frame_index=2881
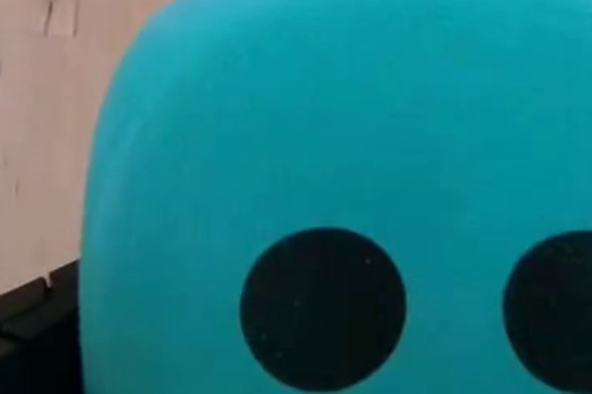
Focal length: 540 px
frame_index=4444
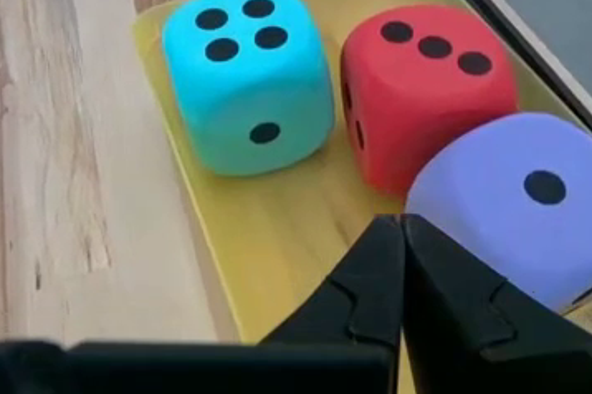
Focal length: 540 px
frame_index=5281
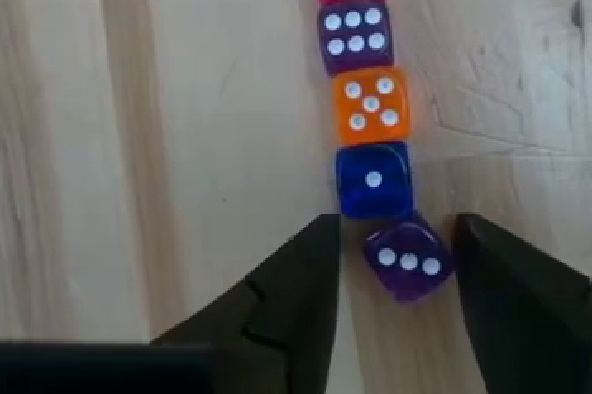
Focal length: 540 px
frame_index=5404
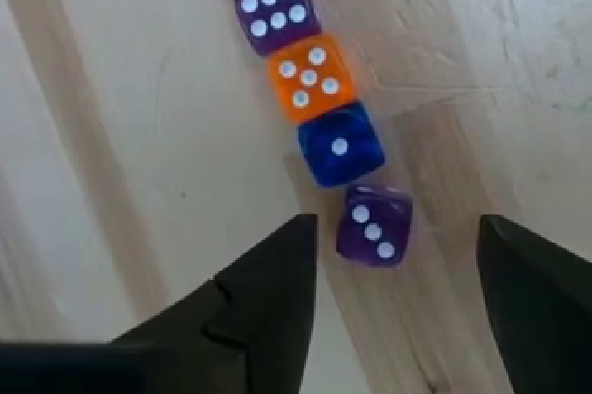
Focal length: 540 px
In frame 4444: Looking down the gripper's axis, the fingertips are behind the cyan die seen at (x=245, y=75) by 162 millimetres.
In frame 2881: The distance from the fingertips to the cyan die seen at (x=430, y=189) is 56 millimetres.
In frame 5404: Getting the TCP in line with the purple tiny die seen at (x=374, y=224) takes 6 millimetres left and 4 millimetres up.
